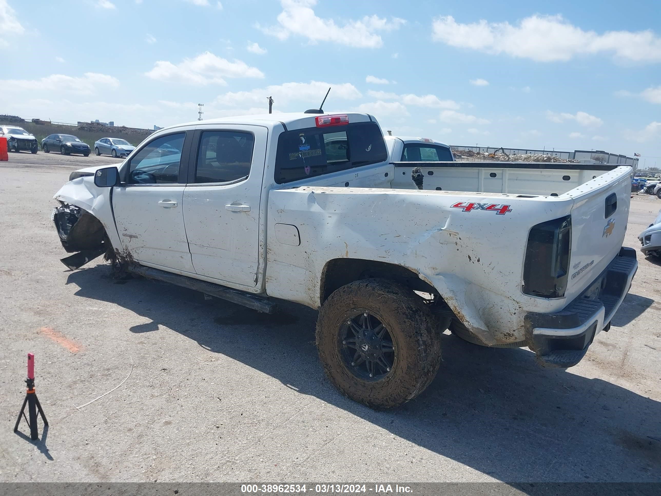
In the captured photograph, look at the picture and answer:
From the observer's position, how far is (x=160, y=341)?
455 centimetres

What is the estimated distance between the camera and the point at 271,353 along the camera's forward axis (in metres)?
4.45

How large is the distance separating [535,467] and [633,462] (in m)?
0.62

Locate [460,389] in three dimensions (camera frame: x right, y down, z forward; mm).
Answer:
(1010, 1100, 3918)

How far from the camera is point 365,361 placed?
3609 mm

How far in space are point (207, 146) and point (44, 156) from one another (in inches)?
1136

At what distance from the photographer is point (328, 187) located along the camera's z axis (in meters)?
3.77

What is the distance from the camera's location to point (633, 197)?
27047mm

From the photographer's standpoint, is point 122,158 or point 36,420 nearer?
point 36,420

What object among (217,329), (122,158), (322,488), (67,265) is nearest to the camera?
(322,488)

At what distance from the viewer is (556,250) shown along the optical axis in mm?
2768

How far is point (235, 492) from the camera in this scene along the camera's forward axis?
2674 millimetres

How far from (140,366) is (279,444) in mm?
1565

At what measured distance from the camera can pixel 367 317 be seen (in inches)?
139

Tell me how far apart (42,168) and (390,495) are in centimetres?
2155

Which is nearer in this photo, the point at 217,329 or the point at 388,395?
the point at 388,395

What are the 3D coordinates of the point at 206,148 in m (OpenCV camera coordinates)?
(-1.14, -0.91, 4.63)

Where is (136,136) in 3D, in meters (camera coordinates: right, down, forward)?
(-21.21, -12.18, 55.31)

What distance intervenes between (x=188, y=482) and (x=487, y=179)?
3.69 metres

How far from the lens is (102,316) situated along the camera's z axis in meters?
5.08

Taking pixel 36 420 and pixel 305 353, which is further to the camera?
pixel 305 353

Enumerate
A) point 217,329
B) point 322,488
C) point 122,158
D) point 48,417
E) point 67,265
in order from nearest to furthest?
point 322,488 → point 48,417 → point 217,329 → point 67,265 → point 122,158

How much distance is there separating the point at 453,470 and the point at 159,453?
172 cm
